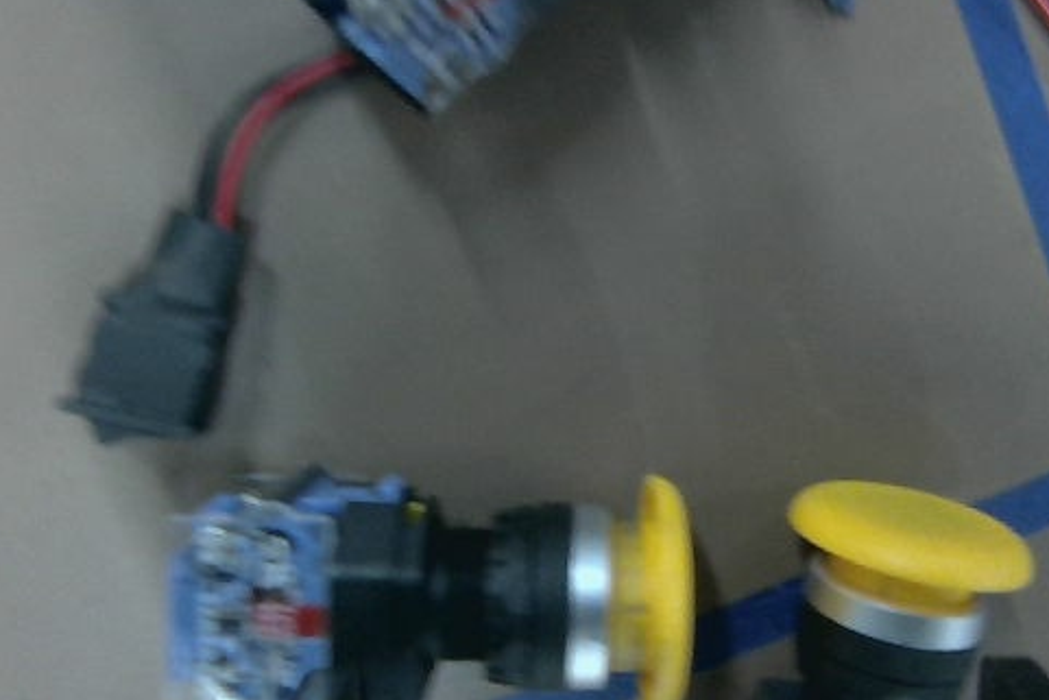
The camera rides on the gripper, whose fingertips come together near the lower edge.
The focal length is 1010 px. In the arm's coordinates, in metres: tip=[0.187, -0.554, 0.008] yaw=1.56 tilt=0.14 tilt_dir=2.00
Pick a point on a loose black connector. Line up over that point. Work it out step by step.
Loose black connector: at (160, 356)
Where the gripper would land: (660, 686)
Error right in the picture ≈ -0.076 m
Error up in the picture ≈ 0.055 m
Picture right, in the arm's axes = (cos(yaw), sin(yaw)) = (cos(1.56), sin(1.56)) = (0.011, 1.000)
Picture up, in the arm's axes = (-sin(yaw), cos(yaw)) = (-1.000, 0.011)
Move = error right × picture right + error up × picture up = -0.076 × (0.011, 1.000) + 0.055 × (-1.000, 0.011) = (-0.056, -0.075) m
Goal = tip + move = (0.187, -0.554) + (-0.056, -0.075) = (0.131, -0.629) m
Length of the move = √((-0.056)² + (-0.075)²) = 0.094 m
Already lined up (within 0.02 m)? 0.094 ≥ 0.02, so no
